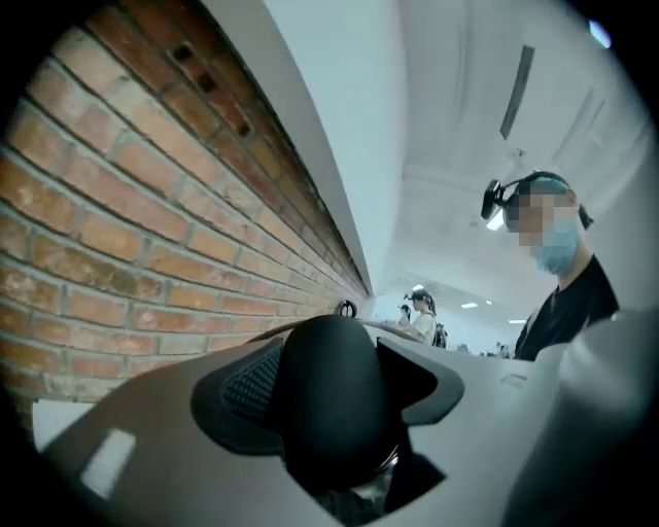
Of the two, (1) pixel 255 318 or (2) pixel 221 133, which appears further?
(1) pixel 255 318

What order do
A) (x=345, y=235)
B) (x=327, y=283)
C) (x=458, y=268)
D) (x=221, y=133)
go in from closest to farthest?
(x=221, y=133) < (x=345, y=235) < (x=327, y=283) < (x=458, y=268)

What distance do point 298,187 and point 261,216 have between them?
155mm

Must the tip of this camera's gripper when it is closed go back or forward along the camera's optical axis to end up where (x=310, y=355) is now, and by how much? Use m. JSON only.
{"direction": "back", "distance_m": 0.021}

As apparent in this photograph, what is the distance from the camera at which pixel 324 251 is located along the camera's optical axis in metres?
0.728

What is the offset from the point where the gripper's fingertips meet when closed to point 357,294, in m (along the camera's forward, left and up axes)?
(1.760, -0.352, -0.342)

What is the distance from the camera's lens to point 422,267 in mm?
2406

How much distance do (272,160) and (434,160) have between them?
1.679m

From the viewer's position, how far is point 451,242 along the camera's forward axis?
2133 millimetres

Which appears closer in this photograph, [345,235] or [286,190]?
[286,190]

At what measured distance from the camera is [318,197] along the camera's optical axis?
0.543 metres

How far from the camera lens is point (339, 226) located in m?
0.661

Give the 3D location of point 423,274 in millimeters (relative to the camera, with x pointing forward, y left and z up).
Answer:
(2404, -1616, -197)

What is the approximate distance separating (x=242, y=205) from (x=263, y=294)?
0.262 metres

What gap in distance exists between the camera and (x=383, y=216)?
1.092 metres

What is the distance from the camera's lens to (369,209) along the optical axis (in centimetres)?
68.6

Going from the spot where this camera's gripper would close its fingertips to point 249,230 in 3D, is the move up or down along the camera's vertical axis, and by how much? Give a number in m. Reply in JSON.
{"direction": "up", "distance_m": 0.131}

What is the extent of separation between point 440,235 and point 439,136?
1.690 metres

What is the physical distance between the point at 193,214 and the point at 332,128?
1.023ft

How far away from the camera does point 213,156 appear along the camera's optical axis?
0.693ft

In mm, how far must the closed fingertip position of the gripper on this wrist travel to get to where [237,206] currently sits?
322

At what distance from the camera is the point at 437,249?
7.436 feet

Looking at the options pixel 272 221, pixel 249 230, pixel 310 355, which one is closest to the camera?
pixel 310 355

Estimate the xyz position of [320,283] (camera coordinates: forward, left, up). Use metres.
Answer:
(0.793, 0.040, -0.107)

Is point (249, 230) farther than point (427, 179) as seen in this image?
No

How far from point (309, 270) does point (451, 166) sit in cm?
170.4

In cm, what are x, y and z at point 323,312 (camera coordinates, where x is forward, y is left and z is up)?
(96.0, 3.0, -31.5)
